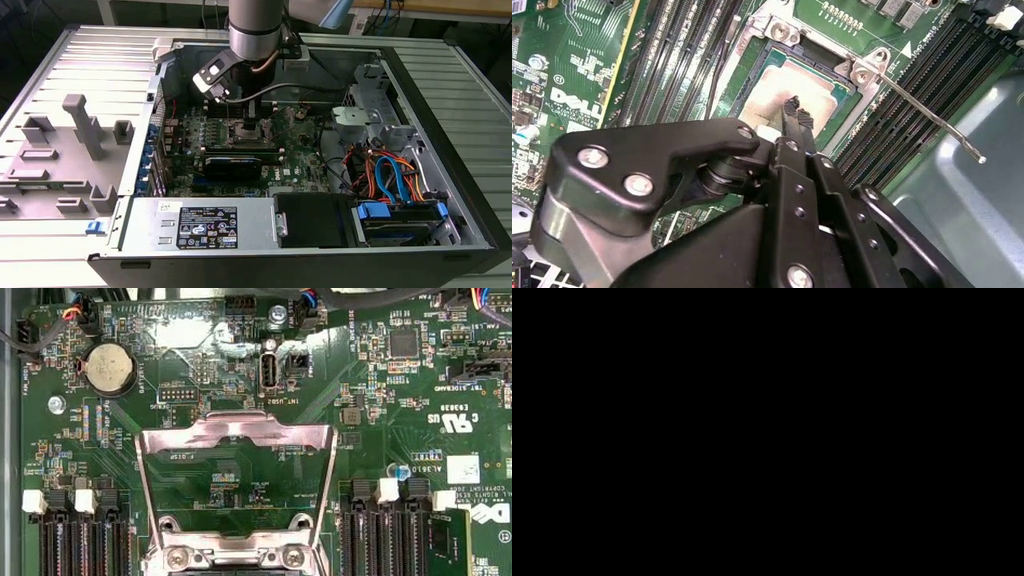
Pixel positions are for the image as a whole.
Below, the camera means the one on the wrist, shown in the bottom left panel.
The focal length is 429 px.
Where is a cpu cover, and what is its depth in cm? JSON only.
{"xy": [233, 429], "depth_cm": 17.0}
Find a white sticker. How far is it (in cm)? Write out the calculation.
Position in the image: (462, 470)
Endpoints: (446, 470), (479, 470)
Size in pixels = 479 − 446 = 33 px
Physical size ≈ 1.3 cm
Depth = focal length × physical size ÷ size in pixels = 429 × 1.3 ÷ 33 = 16.9 cm
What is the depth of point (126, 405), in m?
0.18
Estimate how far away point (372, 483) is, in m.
0.17
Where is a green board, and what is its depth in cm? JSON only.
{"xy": [238, 486], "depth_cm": 17.8}
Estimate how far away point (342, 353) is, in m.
0.18
